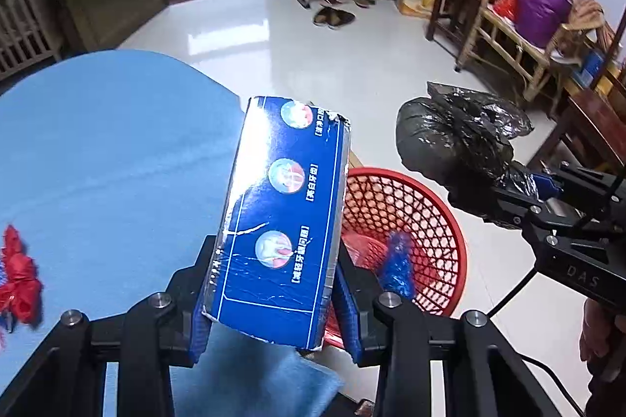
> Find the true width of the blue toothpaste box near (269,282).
40mm or so.
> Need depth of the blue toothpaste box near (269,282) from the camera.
92mm, roughly.
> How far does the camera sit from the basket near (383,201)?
It's 406mm away.
